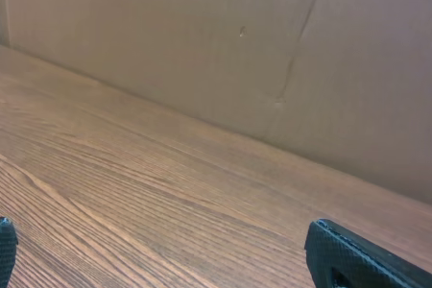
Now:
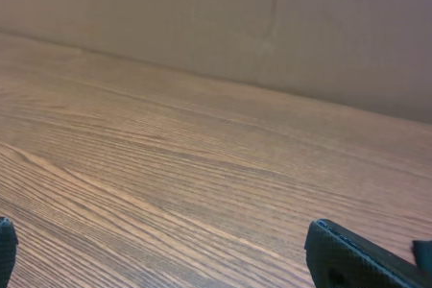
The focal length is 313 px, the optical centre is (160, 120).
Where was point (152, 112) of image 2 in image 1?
[160, 154]
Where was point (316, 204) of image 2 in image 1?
hidden
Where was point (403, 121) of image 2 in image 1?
[407, 199]
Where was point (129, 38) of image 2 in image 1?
[146, 78]
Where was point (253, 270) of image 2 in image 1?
out of view
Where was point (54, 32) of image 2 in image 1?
[75, 61]
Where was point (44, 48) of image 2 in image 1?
[63, 75]
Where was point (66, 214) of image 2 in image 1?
[65, 246]
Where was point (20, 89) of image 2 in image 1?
[35, 112]
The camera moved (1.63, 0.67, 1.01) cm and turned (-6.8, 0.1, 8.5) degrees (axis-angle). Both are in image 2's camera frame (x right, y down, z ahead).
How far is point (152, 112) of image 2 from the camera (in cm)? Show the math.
Same point in image 1: (160, 154)
Lens distortion: small
With the camera's turn undone = (160, 154) rotated by (6.8, -0.1, -8.5) degrees = (162, 117)
Shift in x = 162 − 152 = 10 px
Pixels from centre = 162 − 160 = 2 px
Depth = (focal length × move right − pixels from centre × move ahead) ÷ shift = (313 × 1.63 − 2 × 1.01) ÷ 10 = (510.19 − 2.02) ÷ 10 = 508.17 ÷ 10 = 50.8 cm
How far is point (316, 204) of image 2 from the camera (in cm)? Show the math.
Same point in image 1: hidden, so can't triangulate
Depth ≈ 34.5 cm
